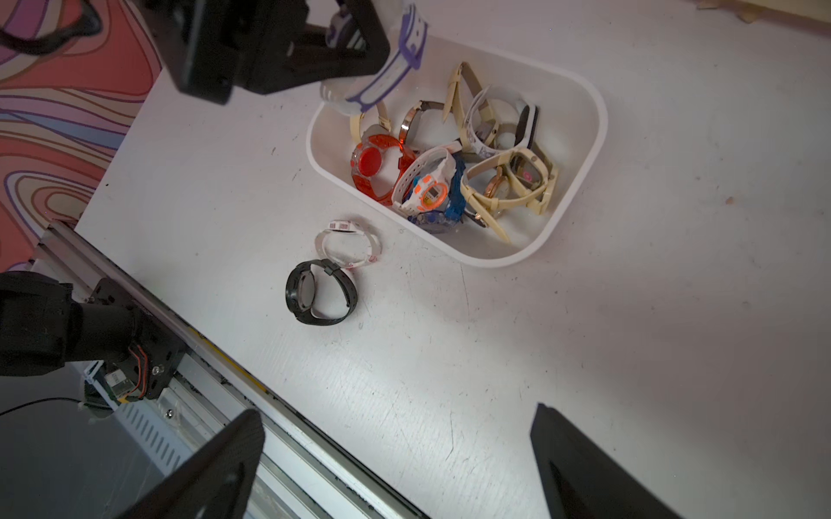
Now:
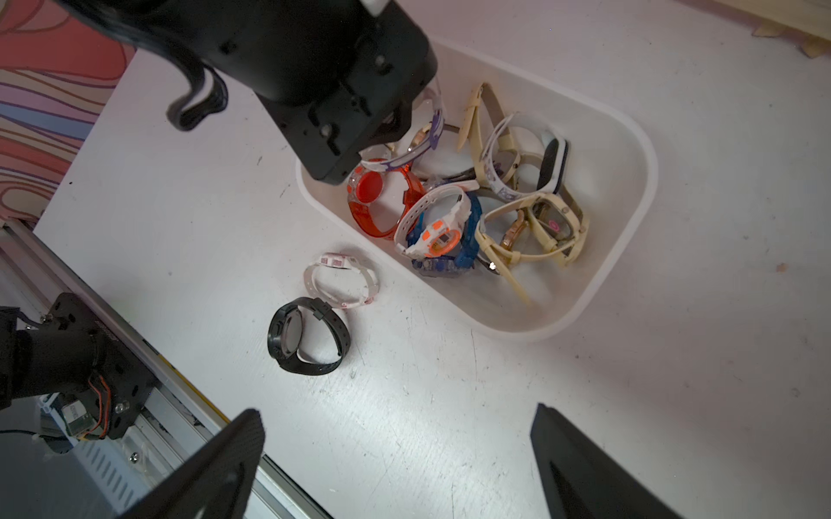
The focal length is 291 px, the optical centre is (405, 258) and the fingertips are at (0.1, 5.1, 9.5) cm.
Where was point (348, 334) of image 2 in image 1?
[355, 289]
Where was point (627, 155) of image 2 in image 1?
[585, 111]
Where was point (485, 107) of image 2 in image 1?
[465, 82]
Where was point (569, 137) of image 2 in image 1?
[538, 103]
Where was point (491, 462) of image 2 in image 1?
[484, 389]
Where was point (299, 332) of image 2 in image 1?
[312, 293]
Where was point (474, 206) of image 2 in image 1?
[458, 165]
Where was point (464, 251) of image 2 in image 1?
[452, 205]
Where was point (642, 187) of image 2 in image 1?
[595, 132]
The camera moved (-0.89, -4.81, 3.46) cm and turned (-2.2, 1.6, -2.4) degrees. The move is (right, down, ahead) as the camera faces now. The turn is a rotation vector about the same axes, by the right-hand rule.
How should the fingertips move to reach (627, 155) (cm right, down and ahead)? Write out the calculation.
Match in image 1: (585, 111)
Lens distortion: small, but non-square pixels can throw off triangulation
Estimated depth: about 19.8 cm
Right of the camera: about 15.2 cm
Down from the camera: about -6.6 cm
From the fingertips = (right, down, depth) - fingertips = (15.2, -6.6, 19.8) - (0.1, 5.1, 9.5) = (15.1, -11.7, 10.3) cm
Between the fingers? no
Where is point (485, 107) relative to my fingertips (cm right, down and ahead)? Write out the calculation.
Match in image 1: (465, 82)
Lens distortion: small, but non-square pixels can throw off triangulation
Estimated depth: about 25.2 cm
Right of the camera: about 7.0 cm
Down from the camera: about -12.2 cm
From the fingertips = (right, down, depth) - fingertips = (7.0, -12.2, 25.2) - (0.1, 5.1, 9.5) = (6.9, -17.3, 15.7) cm
Between the fingers? no
